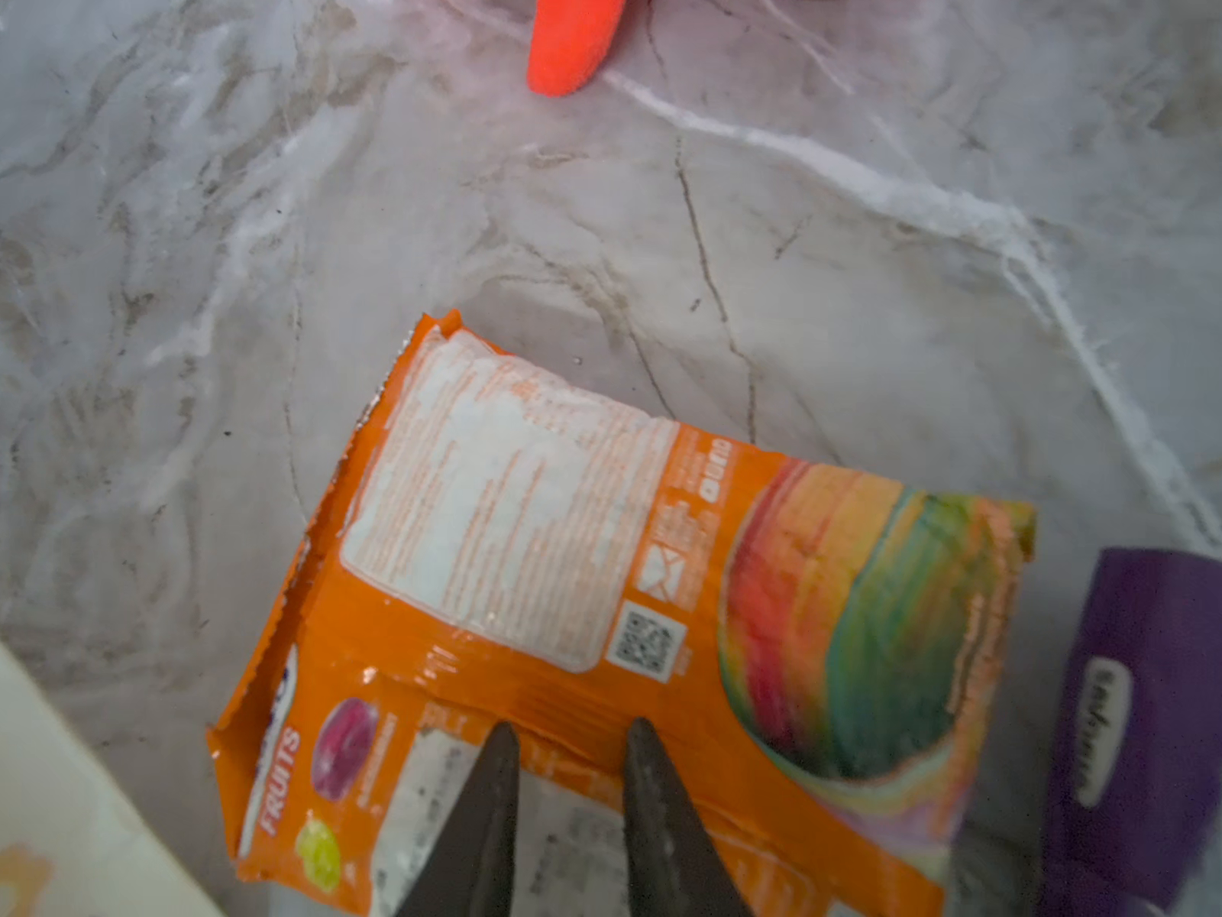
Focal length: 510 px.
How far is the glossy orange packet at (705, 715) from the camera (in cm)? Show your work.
True size ≈ 13.5 cm
Edge pixels: (289, 575), (965, 803)
Apparent size = √((965 - 289)² + (803 - 575)²) = 713 px
Depth = focal length · true size / apparent size = 510 · 13.5 / 713 = 9.7 cm
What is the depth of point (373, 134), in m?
0.177
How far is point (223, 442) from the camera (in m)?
0.162
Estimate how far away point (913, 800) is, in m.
0.083
